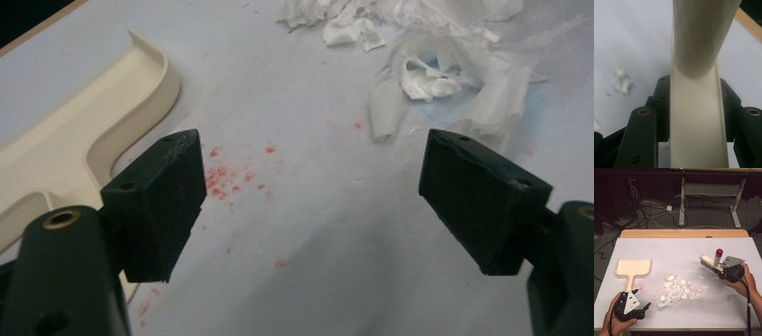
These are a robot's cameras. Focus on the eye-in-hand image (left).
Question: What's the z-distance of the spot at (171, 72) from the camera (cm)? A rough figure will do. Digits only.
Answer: 19

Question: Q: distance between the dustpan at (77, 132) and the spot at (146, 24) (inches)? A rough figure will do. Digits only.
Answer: 5

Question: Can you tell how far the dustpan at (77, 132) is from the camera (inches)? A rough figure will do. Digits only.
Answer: 8

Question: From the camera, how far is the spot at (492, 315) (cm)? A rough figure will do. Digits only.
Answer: 10

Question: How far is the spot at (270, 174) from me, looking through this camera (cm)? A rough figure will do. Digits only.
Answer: 15

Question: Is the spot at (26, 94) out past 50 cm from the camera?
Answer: No

